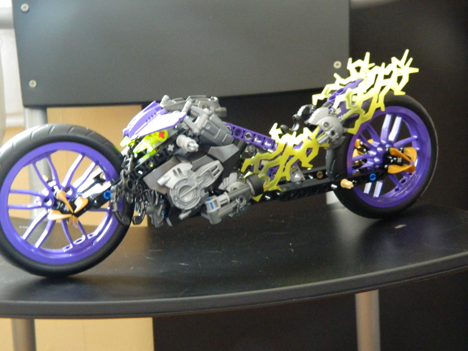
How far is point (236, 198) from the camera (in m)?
0.476
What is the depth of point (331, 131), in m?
0.503
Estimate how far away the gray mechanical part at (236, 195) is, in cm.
48.5
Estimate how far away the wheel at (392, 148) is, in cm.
56.4
